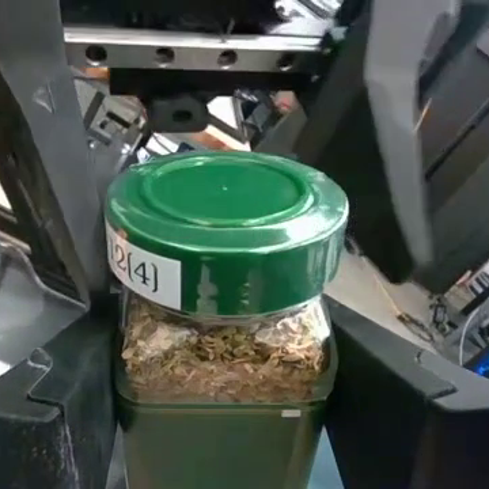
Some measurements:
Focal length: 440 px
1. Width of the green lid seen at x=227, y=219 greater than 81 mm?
no
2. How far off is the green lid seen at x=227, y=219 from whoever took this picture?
7.2 cm
